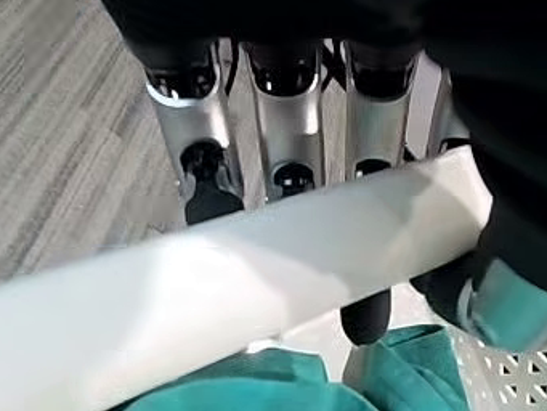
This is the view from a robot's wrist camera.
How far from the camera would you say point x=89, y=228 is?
78.3 centimeters.

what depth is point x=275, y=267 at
9.9 centimeters.

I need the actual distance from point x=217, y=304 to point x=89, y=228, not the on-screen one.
73.4 centimeters.

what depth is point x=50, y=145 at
79.0 centimeters.

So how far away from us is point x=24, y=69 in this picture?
80.3 centimeters.

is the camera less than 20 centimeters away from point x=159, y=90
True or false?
True.

